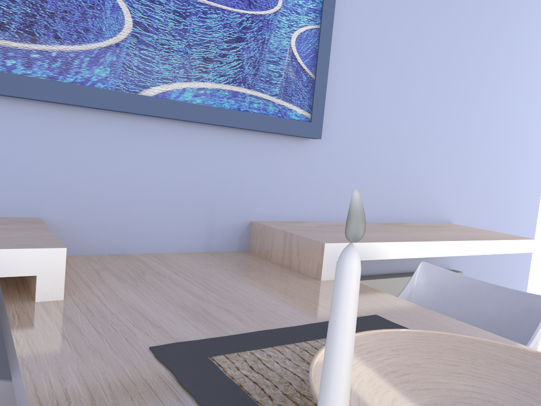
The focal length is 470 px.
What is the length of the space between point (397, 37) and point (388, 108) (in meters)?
0.33

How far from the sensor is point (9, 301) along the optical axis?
40.9 inches

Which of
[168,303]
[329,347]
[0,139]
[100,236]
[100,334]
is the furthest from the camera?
[100,236]

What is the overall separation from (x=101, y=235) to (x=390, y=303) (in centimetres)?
95

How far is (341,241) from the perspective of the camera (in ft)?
5.13

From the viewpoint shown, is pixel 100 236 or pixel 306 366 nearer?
pixel 306 366

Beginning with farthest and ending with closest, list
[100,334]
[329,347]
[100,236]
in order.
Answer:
[100,236] → [100,334] → [329,347]

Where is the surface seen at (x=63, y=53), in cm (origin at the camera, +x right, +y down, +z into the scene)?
(-61, -44, 137)

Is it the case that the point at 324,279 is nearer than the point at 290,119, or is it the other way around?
the point at 324,279

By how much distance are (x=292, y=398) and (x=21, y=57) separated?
1.18 metres

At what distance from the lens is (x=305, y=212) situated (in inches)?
79.3

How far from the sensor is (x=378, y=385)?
2.32 feet

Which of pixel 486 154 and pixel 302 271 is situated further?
pixel 486 154

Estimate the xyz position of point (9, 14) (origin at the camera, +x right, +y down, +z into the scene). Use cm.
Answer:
(-72, -52, 129)

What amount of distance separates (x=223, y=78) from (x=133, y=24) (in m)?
0.35

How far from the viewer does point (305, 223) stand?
1.94 m

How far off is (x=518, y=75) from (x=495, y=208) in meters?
0.79

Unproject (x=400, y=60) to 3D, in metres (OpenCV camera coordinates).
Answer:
(0.62, -0.68, 2.21)

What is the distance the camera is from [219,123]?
1.66 m

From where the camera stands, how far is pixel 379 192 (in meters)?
2.25

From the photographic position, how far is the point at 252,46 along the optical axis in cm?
170

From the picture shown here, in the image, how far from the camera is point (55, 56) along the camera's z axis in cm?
136

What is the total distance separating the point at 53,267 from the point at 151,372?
17.2 inches
